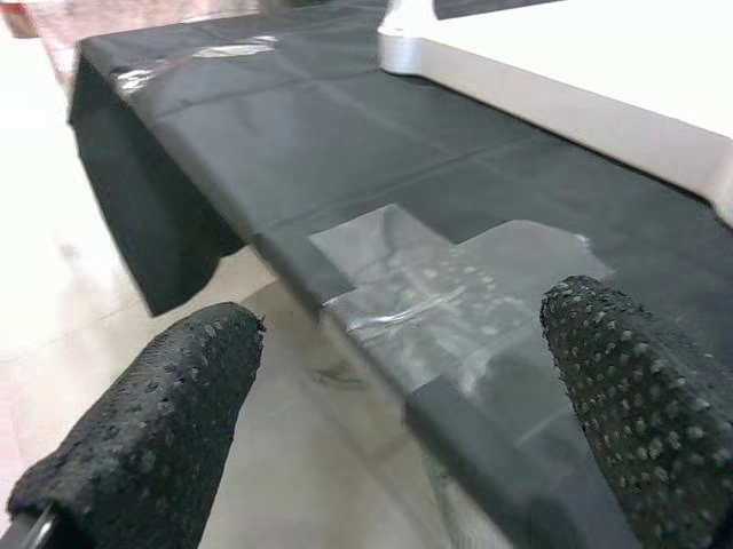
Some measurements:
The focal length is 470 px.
What distance separates the spot at [241, 125] from the camera? No need to be exact.
303 millimetres
How far is the spot at [241, 125] to the spot at [482, 333]? No need to be exact.
223 millimetres
Tell me: the spot at [560, 128] or the spot at [679, 116], which is nearer the camera?
The spot at [679, 116]
Is the spot at [482, 333] farther from the camera than the spot at [662, 431], or is it the other way around?
The spot at [482, 333]
Depth to the spot at [569, 336], please. No need to be exact.
90 millimetres
I'd like the distance from the camera to the spot at [328, 294]. No need to be exact.
177 millimetres
Tell me how far it is between the spot at [569, 336] and the spot at [560, 128]. No need to be exact.
242 millimetres
